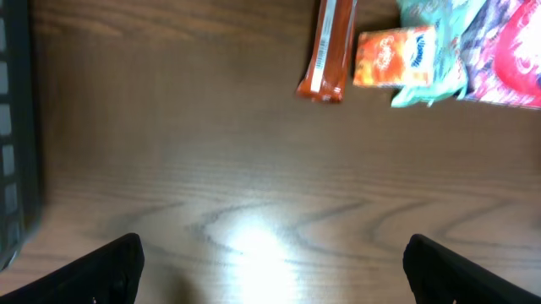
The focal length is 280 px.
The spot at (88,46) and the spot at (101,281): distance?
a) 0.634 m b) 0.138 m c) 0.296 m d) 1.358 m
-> c
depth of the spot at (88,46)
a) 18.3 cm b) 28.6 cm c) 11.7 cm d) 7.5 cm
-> b
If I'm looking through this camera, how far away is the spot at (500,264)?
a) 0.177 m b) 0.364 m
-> b
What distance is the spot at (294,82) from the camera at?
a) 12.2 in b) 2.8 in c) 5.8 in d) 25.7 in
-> a
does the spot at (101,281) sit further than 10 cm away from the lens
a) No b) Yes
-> a
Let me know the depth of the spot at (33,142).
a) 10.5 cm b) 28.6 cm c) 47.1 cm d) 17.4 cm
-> b
